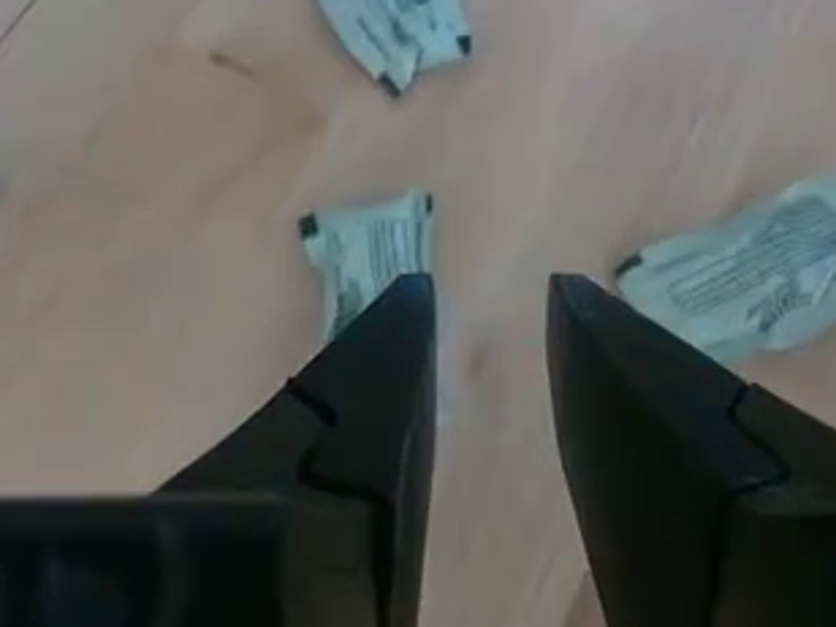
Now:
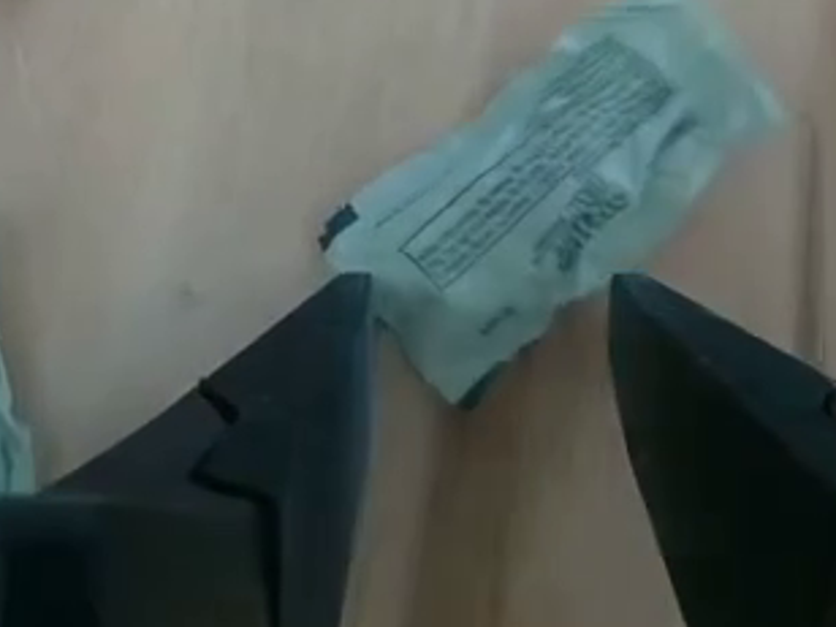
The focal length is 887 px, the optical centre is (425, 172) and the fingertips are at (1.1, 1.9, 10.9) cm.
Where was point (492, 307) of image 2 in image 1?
[716, 338]
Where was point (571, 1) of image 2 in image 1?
[797, 166]
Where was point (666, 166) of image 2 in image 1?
out of view
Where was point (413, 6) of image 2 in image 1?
[698, 144]
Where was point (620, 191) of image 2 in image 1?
[807, 292]
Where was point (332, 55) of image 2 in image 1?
[639, 159]
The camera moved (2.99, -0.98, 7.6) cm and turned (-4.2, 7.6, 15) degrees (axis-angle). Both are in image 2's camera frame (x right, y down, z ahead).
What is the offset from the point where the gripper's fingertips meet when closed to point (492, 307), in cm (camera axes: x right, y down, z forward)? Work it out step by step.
In image 1: (716, 338)
Lens distortion: small
With the camera's turn undone = (716, 338) rotated by (4.2, -7.6, -15) degrees = (613, 205)
Disparity in x = 613 - 492 = 121 px
Pixels from centre = 613 - 425 = 188 px
Depth = (focal length * move right - pixels from centre * move ahead) / disparity = (887 * 2.99 - 188 * 7.6) / 121 = (2652.13 - 1428.8) / 121 = 1223.33 / 121 = 10.1 cm
Right of the camera = (x - centre x) * depth / focal length = (492 - 425) * 10.1 / 887 = 0.8 cm
Down from the camera = (y - centre y) * depth / focal length = (307 - 172) * 10.1 / 887 = 1.5 cm
Offset = (right, down, depth) - fingertips = (0.8, 1.5, 10.1) - (1.1, 1.9, 10.9) = (-0.3, -0.4, -0.8) cm
Between the fingers? yes
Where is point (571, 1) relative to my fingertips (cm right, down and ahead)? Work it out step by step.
In image 1: (797, 166)
Lens distortion: small
With the camera's turn undone = (797, 166) rotated by (4.2, -7.6, -15) degrees = (647, 25)
Disparity in x = 647 - 571 = 76 px
Pixels from centre = 647 - 425 = 222 px
Depth = (focal length * move right - pixels from centre * move ahead) / disparity = (887 * 2.99 - 222 * 7.6) / 76 = (2652.13 - 1687.2) / 76 = 964.93 / 76 = 12.7 cm
Right of the camera = (x - centre x) * depth / focal length = (571 - 425) * 12.7 / 887 = 2.1 cm
Down from the camera = (y - centre y) * depth / focal length = (1 - 172) * 12.7 / 887 = -2.4 cm
Offset = (right, down, depth) - fingertips = (2.1, -2.4, 12.7) - (1.1, 1.9, 10.9) = (1.0, -4.3, 1.8) cm
Between the fingers? no
